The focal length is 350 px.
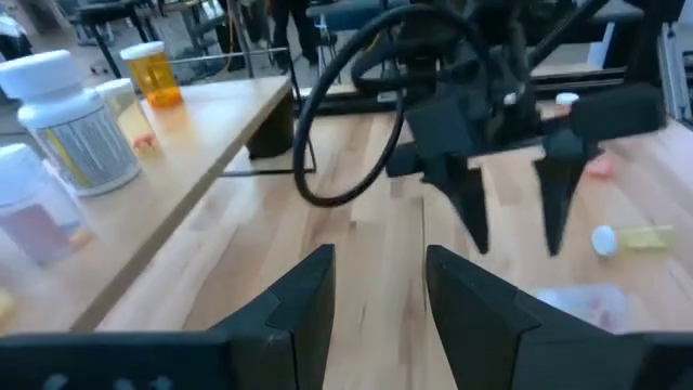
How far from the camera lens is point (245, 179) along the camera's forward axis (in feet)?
1.78

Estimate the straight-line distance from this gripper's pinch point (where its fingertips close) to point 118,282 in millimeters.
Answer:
155

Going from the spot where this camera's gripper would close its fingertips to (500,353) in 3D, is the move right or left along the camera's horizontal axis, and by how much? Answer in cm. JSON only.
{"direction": "right", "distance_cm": 1.7}

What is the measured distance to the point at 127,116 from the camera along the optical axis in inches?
11.30

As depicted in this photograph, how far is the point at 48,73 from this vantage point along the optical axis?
0.22 m

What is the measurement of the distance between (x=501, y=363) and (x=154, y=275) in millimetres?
420

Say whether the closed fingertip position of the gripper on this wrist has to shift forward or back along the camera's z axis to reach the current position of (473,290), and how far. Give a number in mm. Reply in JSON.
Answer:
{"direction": "back", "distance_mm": 36}

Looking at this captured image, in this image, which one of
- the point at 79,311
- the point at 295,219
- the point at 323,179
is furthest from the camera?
the point at 323,179

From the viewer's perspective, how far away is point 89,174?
0.24m

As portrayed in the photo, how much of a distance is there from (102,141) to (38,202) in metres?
0.07

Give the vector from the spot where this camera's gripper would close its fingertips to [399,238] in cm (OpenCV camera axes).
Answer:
(4.4, 2.6, 27.8)

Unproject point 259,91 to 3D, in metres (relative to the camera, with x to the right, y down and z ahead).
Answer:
(-0.106, -0.125, 0.410)

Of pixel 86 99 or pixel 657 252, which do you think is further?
pixel 657 252

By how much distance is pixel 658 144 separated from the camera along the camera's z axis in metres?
0.46

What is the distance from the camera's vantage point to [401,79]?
24.3 cm

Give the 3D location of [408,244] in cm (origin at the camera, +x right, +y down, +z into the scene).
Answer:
(6.4, 5.0, 38.0)

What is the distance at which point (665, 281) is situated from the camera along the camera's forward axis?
29.7 centimetres

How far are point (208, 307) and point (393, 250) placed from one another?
0.645ft

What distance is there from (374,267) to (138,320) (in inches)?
9.51

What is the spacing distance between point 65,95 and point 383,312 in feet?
0.94

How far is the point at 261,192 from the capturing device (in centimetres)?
50.5

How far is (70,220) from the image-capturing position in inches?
8.15

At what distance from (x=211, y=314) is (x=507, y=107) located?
1.025 feet

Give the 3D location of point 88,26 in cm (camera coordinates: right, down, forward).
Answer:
(-246.8, -162.0, 327.5)

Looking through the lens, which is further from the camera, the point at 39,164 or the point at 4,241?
the point at 4,241

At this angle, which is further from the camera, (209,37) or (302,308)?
(209,37)

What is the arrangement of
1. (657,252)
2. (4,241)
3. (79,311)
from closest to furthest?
1. (79,311)
2. (4,241)
3. (657,252)
